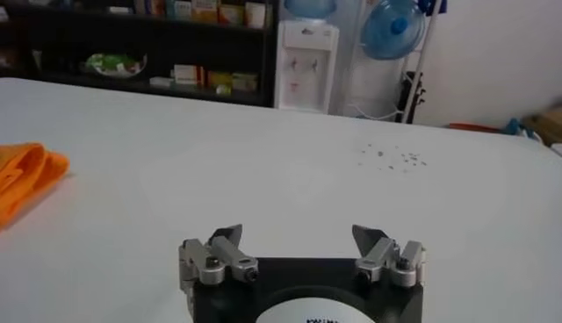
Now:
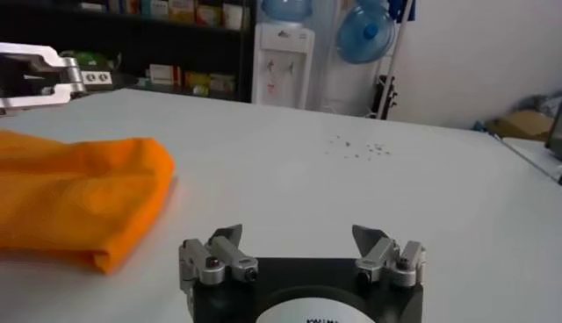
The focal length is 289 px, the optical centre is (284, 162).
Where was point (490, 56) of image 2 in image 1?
[529, 48]
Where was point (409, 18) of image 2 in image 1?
[440, 11]
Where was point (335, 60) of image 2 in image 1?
[359, 56]
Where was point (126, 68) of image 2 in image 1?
[152, 69]
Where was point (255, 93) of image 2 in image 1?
[277, 92]
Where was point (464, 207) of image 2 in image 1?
[514, 227]
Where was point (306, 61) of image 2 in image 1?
[329, 58]
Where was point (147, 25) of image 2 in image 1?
[172, 26]
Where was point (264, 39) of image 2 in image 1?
[287, 38]
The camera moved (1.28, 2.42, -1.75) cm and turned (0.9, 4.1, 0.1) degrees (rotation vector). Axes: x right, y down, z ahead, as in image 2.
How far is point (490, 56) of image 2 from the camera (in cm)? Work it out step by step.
In image 1: (529, 48)
Lens distortion: small
With the camera's turn undone = (529, 48) rotated by (-0.9, -4.1, -0.1) degrees = (494, 59)
Shift in x = 494 - 490 = 4 px, too small to triangulate
Depth: about 176.9 cm
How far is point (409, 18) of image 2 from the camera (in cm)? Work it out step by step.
In image 1: (440, 11)
Lens distortion: small
With the camera's turn undone = (440, 11) rotated by (-0.9, -4.1, -0.1) degrees = (413, 22)
Shift in x = 413 - 409 = 4 px, too small to triangulate
Depth: about 140.4 cm
